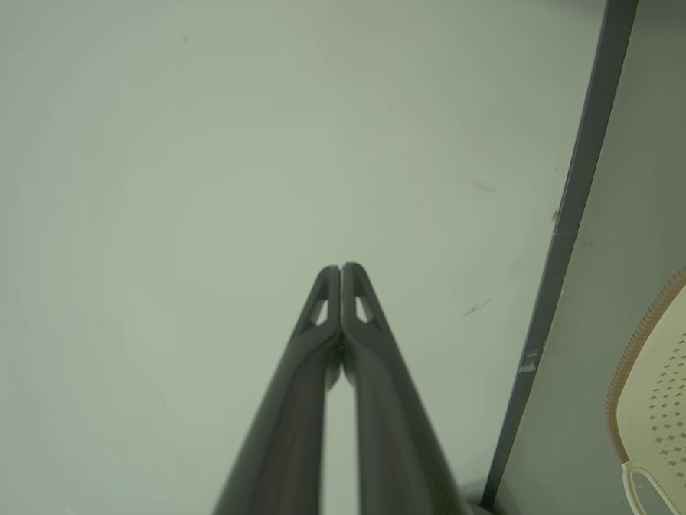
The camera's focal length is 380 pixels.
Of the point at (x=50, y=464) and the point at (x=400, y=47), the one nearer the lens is the point at (x=400, y=47).
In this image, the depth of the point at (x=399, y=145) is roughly 21.9 inches.
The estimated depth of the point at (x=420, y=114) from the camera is 21.1 inches.
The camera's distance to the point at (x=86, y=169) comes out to 18.7 inches.
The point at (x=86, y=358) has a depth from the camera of 24.9 inches.
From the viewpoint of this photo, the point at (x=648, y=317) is 14.9 inches away.
